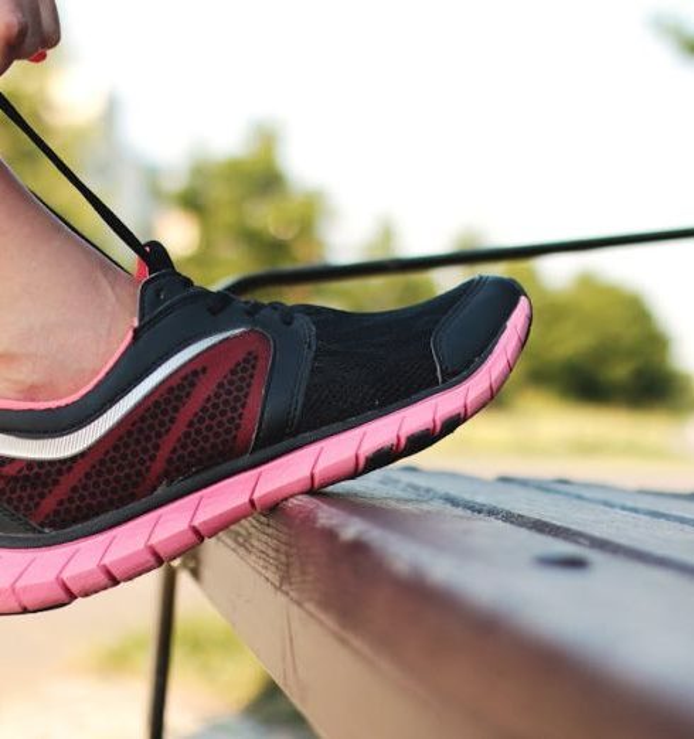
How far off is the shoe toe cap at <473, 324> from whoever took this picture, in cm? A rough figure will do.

72

